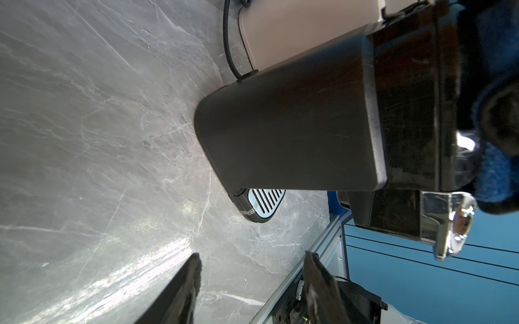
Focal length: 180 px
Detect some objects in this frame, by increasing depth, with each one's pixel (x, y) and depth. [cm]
black coffee machine: [379, 113]; 11.9 cm
beige appliance: [273, 32]; 27.3 cm

